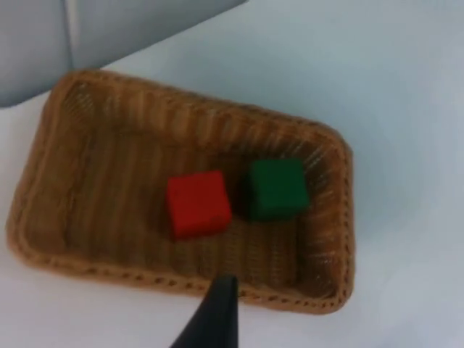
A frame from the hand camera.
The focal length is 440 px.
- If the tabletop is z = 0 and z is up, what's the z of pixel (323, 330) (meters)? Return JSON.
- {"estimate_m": 0.000}
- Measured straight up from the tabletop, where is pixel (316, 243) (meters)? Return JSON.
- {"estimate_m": 0.033}
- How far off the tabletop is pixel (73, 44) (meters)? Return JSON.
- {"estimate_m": 0.019}
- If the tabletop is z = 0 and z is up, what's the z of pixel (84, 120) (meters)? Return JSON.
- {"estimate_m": 0.030}
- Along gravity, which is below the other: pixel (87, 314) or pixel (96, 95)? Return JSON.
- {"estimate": "pixel (87, 314)"}
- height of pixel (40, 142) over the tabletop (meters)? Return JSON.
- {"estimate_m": 0.066}
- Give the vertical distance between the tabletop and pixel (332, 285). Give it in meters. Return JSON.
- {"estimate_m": 0.059}
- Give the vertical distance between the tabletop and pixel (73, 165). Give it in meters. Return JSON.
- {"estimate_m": 0.021}
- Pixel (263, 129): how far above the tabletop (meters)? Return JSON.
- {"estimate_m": 0.053}
